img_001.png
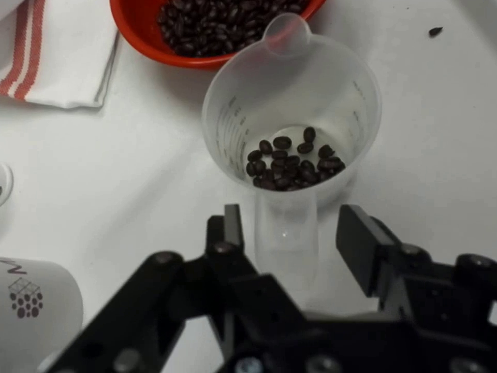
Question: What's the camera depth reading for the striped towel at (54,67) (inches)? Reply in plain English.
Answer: Depth: 12.5 inches.

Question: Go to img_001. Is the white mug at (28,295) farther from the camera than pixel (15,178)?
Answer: Nope.

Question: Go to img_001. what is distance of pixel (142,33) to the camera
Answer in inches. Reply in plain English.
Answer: 11.0 inches.

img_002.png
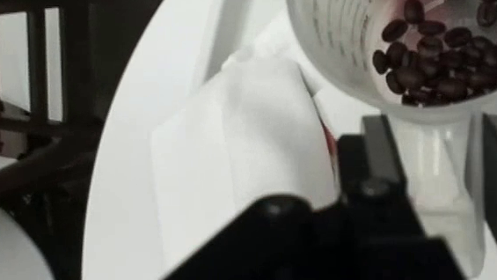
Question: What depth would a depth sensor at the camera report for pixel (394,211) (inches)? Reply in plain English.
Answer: It's about 4.8 inches away.

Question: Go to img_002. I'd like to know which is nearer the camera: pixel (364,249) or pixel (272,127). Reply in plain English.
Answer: Pixel (364,249), it seems.

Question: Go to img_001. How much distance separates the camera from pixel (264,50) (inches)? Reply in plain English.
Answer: I'd estimate 7.8 inches.

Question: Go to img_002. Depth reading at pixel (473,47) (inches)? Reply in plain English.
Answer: Roughly 8.6 inches from the viewpoint.

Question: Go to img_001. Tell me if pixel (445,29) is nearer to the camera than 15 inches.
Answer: Yep.

